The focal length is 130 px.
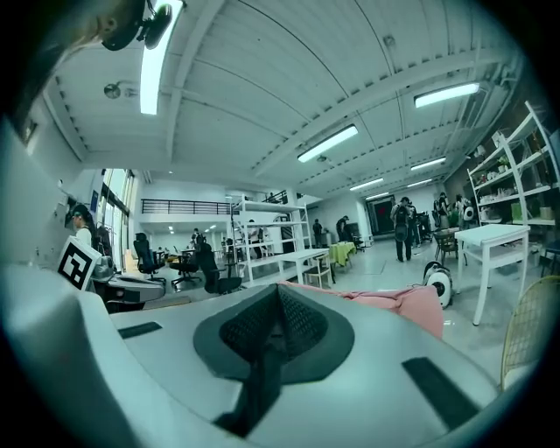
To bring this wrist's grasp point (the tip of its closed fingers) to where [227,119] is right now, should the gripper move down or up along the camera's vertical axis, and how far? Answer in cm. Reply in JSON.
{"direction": "up", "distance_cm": 164.1}

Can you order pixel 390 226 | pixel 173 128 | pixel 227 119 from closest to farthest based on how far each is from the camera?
1. pixel 173 128
2. pixel 227 119
3. pixel 390 226

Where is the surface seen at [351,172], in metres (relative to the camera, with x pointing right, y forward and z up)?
(2.403, 4.009, 1.670)

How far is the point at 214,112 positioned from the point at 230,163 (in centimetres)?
142.4

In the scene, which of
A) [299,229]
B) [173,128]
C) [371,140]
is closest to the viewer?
[173,128]

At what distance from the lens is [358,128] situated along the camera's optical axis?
2053 mm

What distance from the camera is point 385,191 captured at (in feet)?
16.553

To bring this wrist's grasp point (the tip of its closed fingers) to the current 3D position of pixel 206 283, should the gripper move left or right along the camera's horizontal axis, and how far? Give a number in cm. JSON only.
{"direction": "left", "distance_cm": 118.5}

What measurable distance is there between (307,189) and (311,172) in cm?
110.5

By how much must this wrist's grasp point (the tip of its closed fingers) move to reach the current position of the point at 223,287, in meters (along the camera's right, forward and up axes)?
(-0.878, 1.767, -0.971)

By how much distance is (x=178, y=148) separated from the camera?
1.977m

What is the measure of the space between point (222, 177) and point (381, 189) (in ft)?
21.054

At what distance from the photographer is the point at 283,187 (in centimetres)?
424.7

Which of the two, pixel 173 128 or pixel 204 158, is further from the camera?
pixel 204 158

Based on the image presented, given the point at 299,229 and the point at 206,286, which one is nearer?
the point at 206,286

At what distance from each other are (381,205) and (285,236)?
4964 mm

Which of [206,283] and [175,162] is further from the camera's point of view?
[175,162]

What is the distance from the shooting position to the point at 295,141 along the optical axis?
223.8 centimetres

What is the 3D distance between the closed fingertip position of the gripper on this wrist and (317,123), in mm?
2516

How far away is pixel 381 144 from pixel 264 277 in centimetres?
438.4

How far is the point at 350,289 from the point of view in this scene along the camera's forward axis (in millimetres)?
2047

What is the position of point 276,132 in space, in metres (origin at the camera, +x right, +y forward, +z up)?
(-0.070, 2.136, 1.626)

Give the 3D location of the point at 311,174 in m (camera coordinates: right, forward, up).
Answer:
(1.015, 4.013, 1.516)

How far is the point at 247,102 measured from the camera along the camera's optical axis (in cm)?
144.3

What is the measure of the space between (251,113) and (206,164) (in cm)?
168.2

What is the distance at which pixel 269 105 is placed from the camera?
1540 mm

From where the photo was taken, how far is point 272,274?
3439mm
